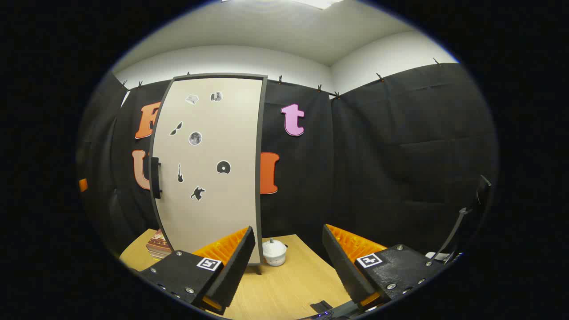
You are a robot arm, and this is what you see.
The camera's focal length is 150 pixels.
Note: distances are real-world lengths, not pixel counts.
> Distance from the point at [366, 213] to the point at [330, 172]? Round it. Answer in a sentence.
It comes to 58 centimeters.
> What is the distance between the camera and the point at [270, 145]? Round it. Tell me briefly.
Estimated at 110 centimeters.
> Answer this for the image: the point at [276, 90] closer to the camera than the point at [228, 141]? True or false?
False.
